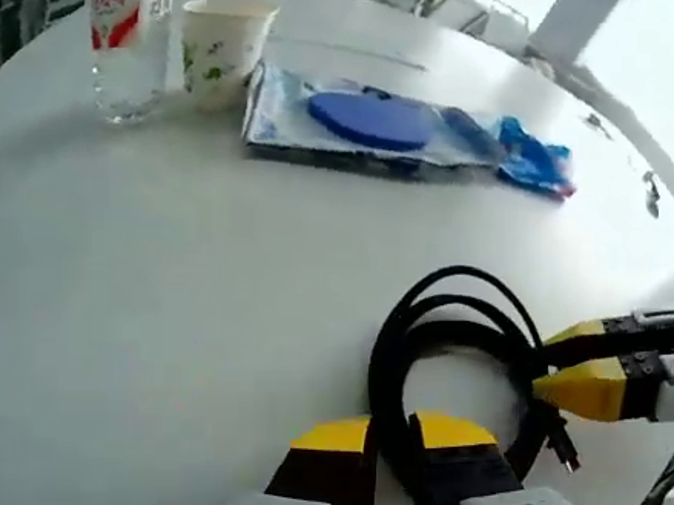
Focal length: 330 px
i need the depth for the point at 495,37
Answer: 162.2 centimetres
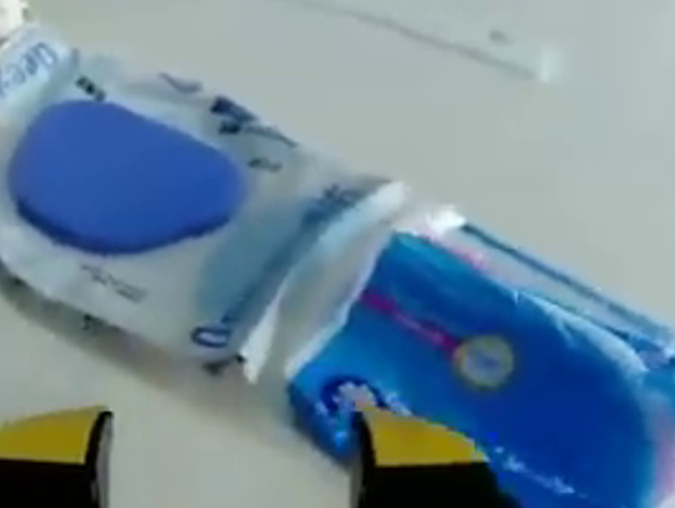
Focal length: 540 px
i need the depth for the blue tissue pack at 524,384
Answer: 15.7 centimetres
